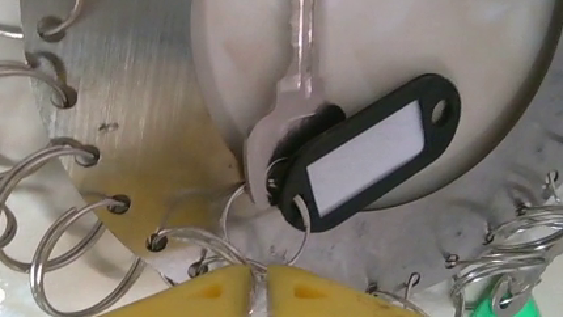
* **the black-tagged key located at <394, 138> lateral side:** right
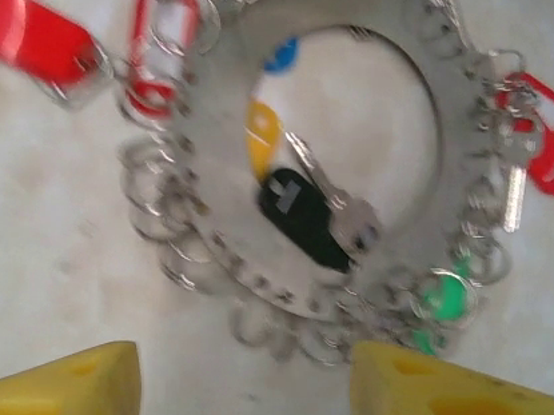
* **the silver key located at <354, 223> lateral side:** right
